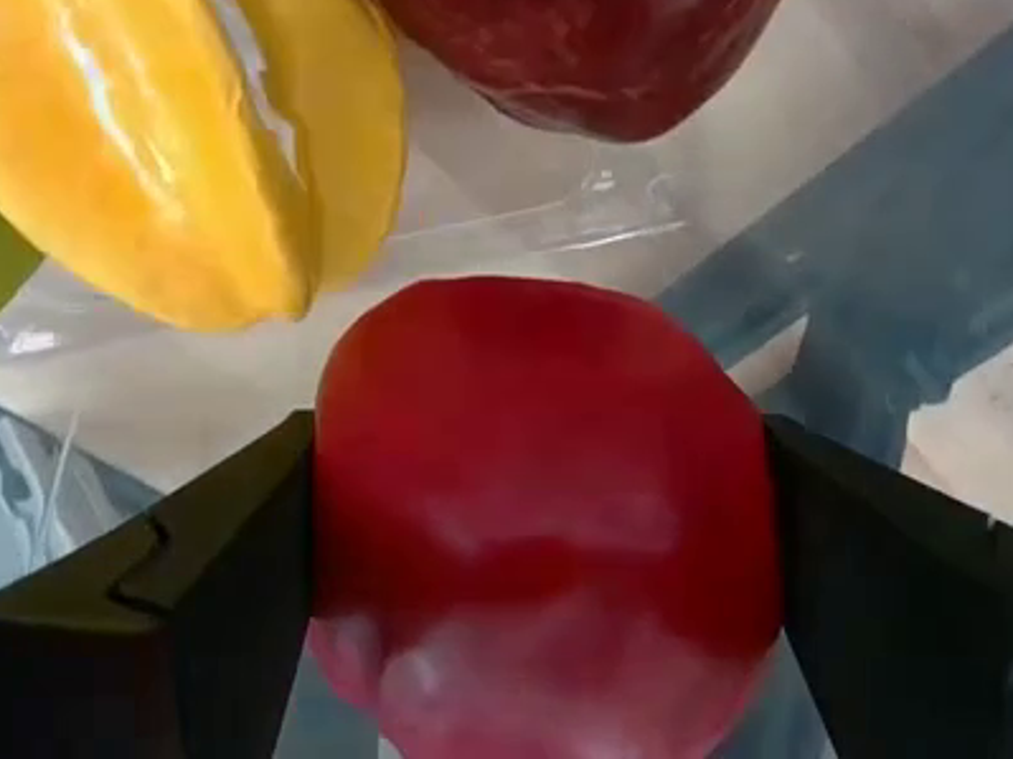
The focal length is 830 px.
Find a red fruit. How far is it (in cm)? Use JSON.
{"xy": [547, 607], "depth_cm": 8.2}
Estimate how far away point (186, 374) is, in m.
0.24
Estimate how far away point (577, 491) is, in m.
0.08
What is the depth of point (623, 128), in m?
0.13
